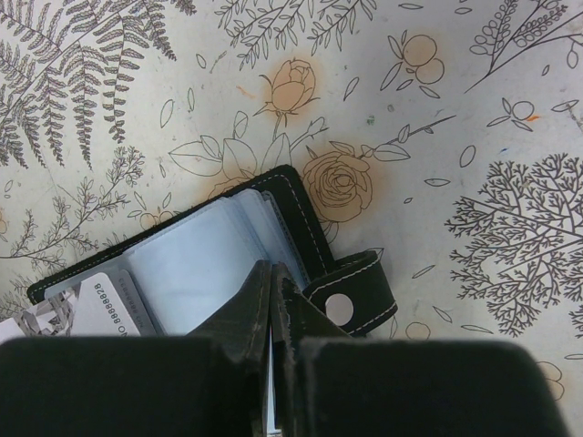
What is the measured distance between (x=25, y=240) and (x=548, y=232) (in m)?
0.238

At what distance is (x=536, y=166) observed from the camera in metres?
0.124

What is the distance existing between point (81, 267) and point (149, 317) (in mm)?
52

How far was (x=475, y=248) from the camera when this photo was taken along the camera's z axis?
0.134 metres

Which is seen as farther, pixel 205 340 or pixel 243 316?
pixel 243 316

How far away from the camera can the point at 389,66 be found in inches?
5.21

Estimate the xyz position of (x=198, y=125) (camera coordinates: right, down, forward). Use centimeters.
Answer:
(-3.8, -3.8, 15.9)

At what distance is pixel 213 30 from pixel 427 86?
0.269ft

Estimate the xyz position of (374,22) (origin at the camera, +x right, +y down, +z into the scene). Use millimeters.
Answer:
(27, -65, 132)

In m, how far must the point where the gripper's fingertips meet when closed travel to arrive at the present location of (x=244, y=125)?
0.057

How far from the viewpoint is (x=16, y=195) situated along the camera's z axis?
0.660ft

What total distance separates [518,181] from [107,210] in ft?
0.554

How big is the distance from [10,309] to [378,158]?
8.78 inches

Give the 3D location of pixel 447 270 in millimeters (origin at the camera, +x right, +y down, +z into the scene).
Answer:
(54, 18, 138)

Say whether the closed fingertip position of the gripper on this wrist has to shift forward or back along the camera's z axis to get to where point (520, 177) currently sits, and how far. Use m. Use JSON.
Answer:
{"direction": "back", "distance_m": 0.023}

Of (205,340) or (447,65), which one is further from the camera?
(447,65)

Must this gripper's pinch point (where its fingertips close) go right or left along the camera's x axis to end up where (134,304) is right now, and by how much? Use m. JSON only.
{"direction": "left", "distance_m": 0.060}

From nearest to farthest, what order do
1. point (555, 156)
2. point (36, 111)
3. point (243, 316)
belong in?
point (243, 316) < point (555, 156) < point (36, 111)

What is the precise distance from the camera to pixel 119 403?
0.030m

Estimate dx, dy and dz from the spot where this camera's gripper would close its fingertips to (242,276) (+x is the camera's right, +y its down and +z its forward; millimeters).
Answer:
(-12, 3, 6)

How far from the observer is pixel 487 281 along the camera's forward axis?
0.135m

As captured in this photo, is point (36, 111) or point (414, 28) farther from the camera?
point (36, 111)

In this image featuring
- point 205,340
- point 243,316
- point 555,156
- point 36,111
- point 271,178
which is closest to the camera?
point 205,340

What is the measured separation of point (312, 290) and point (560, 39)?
0.350ft

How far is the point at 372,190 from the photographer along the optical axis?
0.142 meters

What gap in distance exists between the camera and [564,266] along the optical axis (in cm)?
12.7

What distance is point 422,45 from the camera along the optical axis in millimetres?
128
